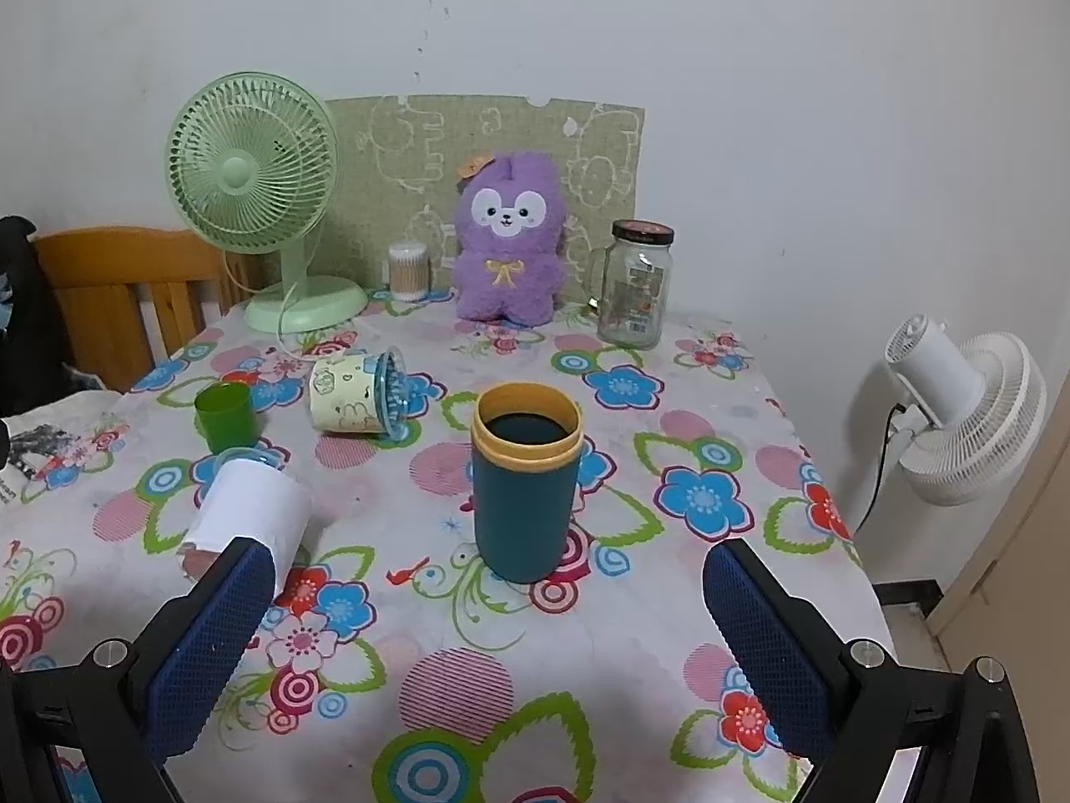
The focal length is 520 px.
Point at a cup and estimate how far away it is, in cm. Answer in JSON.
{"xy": [517, 498], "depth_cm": 26.0}
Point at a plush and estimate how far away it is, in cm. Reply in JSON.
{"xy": [508, 272], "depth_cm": 60.5}
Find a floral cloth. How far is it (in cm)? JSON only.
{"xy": [430, 732], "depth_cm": 21.4}
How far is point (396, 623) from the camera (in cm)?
27.3
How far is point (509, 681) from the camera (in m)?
0.24
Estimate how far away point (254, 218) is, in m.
0.51
